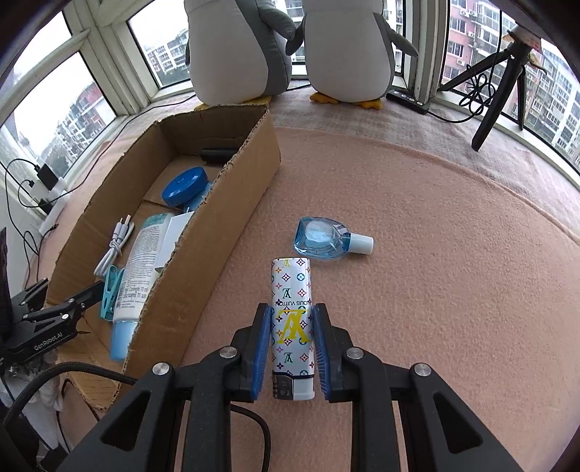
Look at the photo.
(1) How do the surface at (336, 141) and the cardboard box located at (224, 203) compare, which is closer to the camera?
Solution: That would be the cardboard box located at (224, 203).
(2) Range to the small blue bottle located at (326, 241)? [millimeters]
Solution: The depth is 156 millimeters.
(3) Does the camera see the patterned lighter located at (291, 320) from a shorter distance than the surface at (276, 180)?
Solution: Yes.
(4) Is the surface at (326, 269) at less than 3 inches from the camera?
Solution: No.
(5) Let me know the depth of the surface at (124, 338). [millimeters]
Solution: About 113 millimeters from the camera.
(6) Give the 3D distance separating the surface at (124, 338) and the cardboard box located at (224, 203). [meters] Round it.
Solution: roughly 0.12 meters
